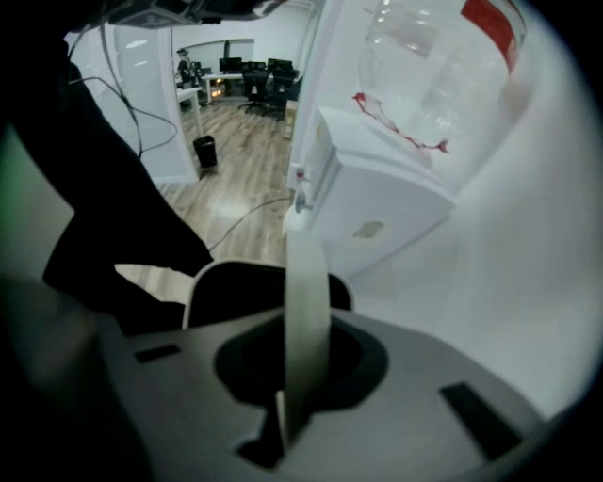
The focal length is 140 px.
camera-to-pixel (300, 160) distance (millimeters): 998
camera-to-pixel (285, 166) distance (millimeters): 1371
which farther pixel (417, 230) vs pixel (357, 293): pixel (357, 293)
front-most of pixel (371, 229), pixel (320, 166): pixel (320, 166)
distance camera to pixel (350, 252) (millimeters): 377
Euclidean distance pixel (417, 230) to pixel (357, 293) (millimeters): 364
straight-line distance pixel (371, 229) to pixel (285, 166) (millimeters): 1358
